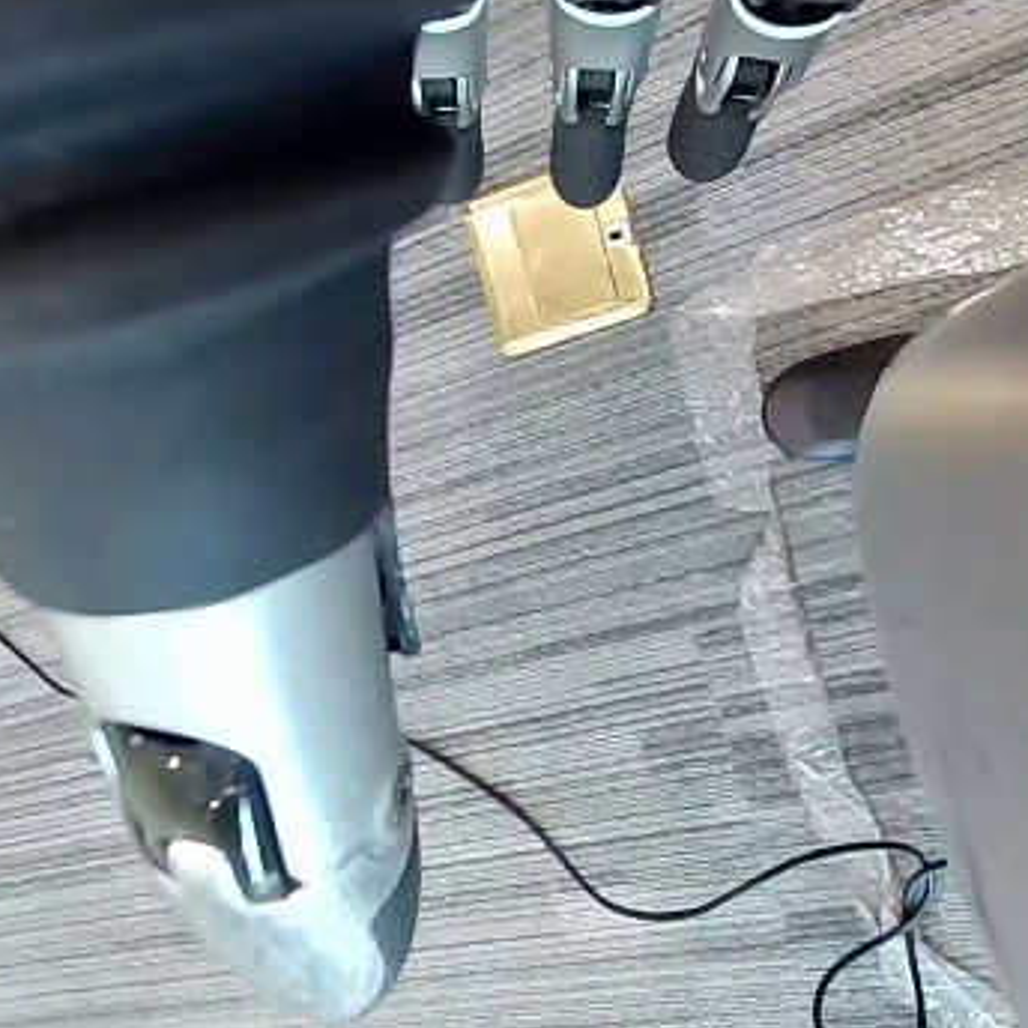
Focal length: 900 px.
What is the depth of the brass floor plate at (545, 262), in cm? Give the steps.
True span ≈ 10.9 cm
Edge pixels: (483, 281), (631, 236)
Apparent span = √((631 - 483)² + (281 - 236)²) = 155 px
Depth = focal length × true span / apparent span = 900 × 10.9 / 155 = 63.3 cm
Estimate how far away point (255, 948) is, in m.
0.076
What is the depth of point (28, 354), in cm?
4.4
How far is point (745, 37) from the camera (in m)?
0.135
